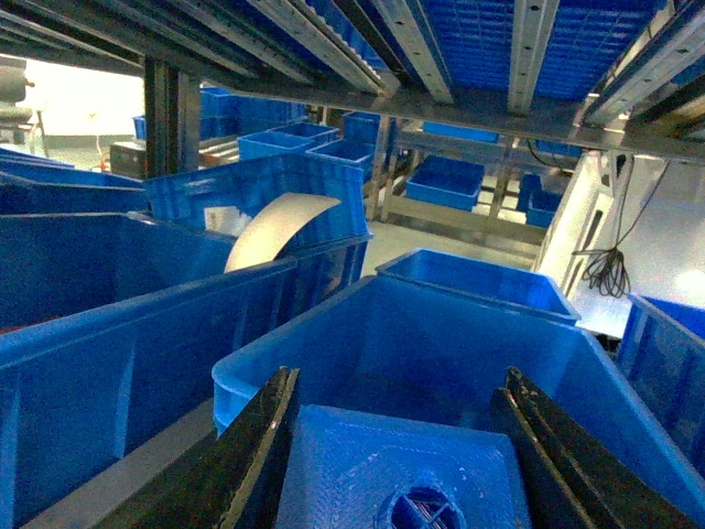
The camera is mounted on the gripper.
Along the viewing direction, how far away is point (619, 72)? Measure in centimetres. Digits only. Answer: 68.6
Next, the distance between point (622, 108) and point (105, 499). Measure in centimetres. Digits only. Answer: 85.6
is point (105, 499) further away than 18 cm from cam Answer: Yes.
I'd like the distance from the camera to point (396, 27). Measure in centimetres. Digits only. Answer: 54.5
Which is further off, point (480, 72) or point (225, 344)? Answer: point (480, 72)
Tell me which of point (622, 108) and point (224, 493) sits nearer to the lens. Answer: point (224, 493)
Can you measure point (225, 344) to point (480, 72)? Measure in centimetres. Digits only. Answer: 62.4
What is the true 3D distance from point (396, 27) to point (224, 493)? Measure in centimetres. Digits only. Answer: 59.2
